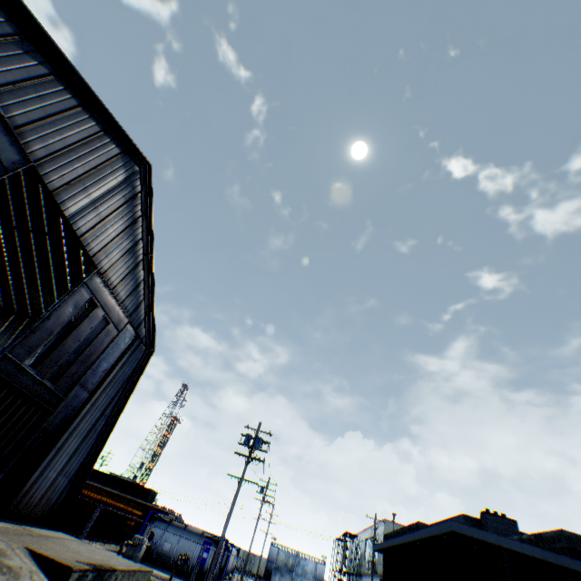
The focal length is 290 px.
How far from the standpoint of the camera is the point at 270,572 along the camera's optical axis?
57094 mm

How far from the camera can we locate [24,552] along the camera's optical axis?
9.93 meters

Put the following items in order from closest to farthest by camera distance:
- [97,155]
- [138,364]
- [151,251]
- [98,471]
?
[97,155] < [151,251] < [138,364] < [98,471]

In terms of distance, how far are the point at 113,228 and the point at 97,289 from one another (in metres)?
3.52

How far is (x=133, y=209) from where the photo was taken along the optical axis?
58.1 ft

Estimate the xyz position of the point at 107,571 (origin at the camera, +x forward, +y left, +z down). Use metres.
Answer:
(11.84, 7.46, 11.46)

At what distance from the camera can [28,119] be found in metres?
11.4

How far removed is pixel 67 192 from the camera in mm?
13516

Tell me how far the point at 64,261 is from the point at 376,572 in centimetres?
4608

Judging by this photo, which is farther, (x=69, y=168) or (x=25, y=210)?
(x=25, y=210)

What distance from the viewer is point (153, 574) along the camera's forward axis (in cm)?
1698

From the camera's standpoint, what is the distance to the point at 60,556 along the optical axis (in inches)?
424

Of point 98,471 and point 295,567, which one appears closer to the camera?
point 98,471

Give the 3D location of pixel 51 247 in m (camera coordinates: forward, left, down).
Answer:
(21.52, 17.72, -3.19)

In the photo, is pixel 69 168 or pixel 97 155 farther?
pixel 97 155

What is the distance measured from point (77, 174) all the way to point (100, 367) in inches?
430

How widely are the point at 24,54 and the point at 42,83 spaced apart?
961 mm

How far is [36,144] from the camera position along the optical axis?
1188cm

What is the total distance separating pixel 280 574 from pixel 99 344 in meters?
66.6

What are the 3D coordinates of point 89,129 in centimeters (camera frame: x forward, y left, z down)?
(1393, 964, -773)

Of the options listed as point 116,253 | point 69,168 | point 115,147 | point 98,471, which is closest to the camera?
point 69,168

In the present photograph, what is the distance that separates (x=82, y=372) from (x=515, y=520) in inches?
1176

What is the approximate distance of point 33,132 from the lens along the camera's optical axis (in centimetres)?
1166
